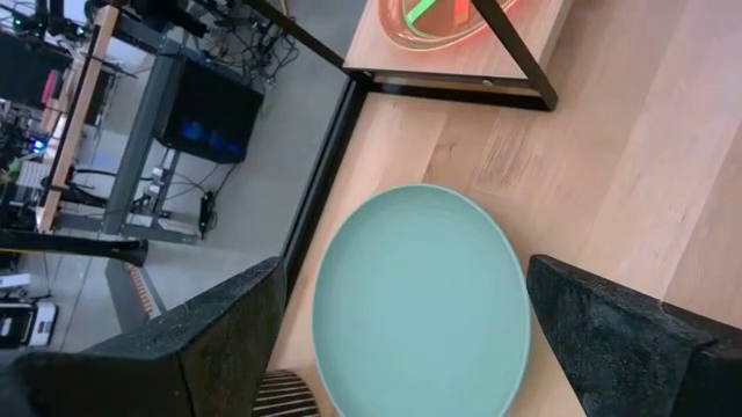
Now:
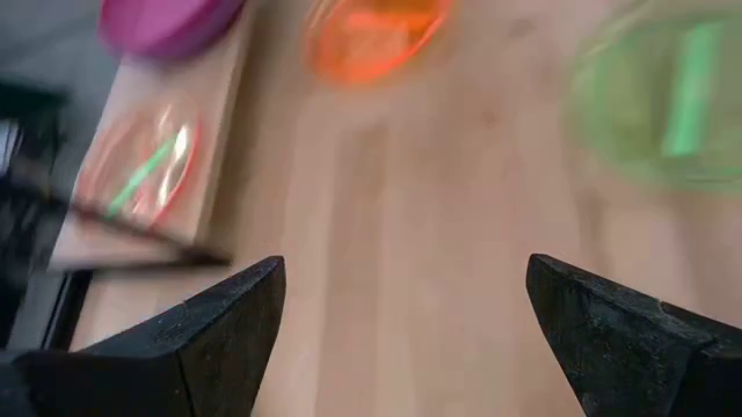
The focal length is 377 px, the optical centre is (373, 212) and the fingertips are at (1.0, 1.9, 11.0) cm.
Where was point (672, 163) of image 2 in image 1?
out of view
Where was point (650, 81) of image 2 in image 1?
out of view
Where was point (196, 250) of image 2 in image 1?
[528, 78]
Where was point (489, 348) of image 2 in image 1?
out of view
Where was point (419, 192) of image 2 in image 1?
out of view
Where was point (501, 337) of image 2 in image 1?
out of view
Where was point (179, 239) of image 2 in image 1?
[514, 58]
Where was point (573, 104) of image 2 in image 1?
out of view
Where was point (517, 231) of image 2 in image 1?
out of view
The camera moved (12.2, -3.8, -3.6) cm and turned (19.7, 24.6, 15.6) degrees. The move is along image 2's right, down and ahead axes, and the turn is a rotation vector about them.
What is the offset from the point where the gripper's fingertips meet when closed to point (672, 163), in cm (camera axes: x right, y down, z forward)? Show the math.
Same point in image 1: out of view, so can't triangulate
Depth by eye: about 23.3 cm
Right of the camera: about 18.7 cm
Down from the camera: about -3.1 cm
Offset = (right, down, depth) - fingertips = (18.7, -3.1, 23.3) - (1.0, 1.9, 11.0) = (17.7, -5.0, 12.3) cm
Between the fingers? no
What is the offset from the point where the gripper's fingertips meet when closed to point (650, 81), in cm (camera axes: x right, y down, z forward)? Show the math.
Same point in image 1: out of view, so can't triangulate
Depth by eye: about 25.6 cm
Right of the camera: about 19.1 cm
Down from the camera: about -9.0 cm
Offset = (right, down, depth) - fingertips = (19.1, -9.0, 25.6) - (1.0, 1.9, 11.0) = (18.1, -10.9, 14.6) cm
Between the fingers? no
